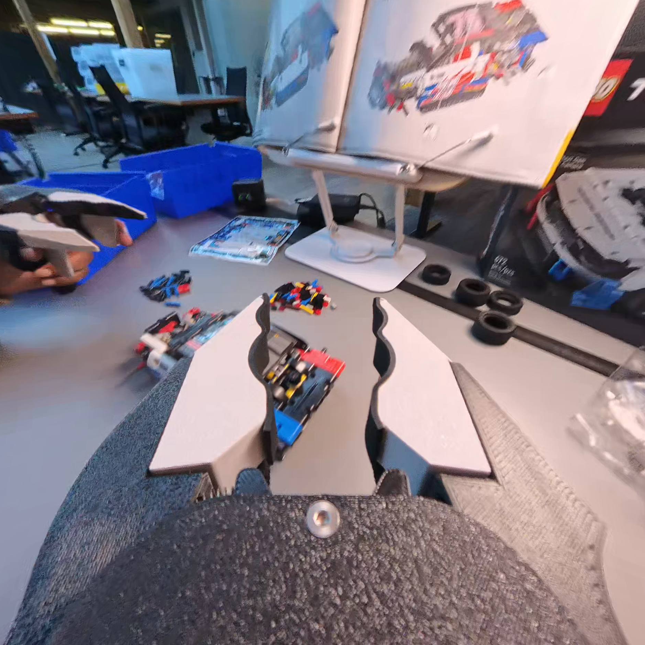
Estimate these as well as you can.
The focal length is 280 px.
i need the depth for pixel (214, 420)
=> approximately 7.2 cm
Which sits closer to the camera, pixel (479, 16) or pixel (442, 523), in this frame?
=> pixel (442, 523)
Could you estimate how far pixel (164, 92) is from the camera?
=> approximately 357.5 cm
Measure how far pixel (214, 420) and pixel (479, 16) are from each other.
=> approximately 42.6 cm
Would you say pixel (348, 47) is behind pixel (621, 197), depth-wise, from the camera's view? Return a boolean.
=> true
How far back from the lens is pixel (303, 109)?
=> approximately 37.3 cm
